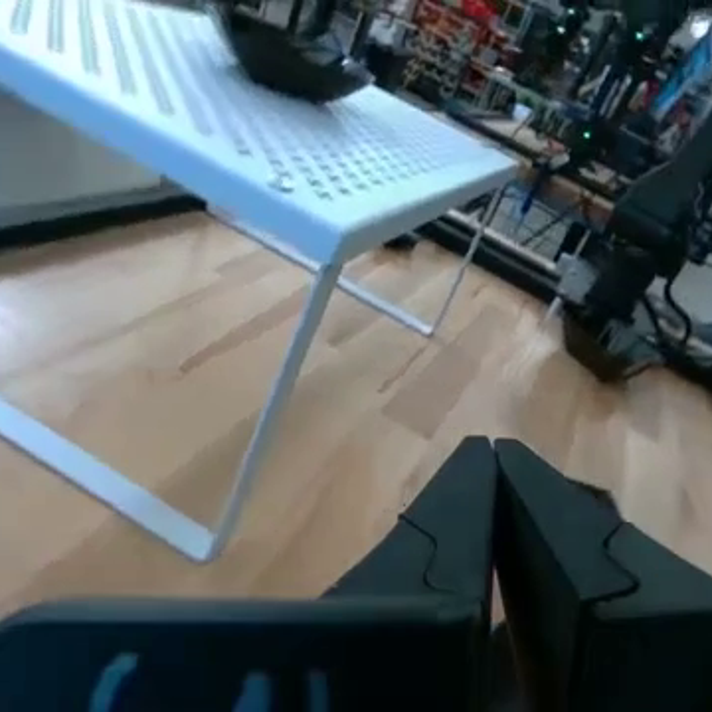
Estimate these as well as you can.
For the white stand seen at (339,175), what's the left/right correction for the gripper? 4.9cm left.
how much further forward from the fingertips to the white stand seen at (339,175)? 15.1cm.
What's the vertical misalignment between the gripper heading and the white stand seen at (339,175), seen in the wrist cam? 4.0cm up.
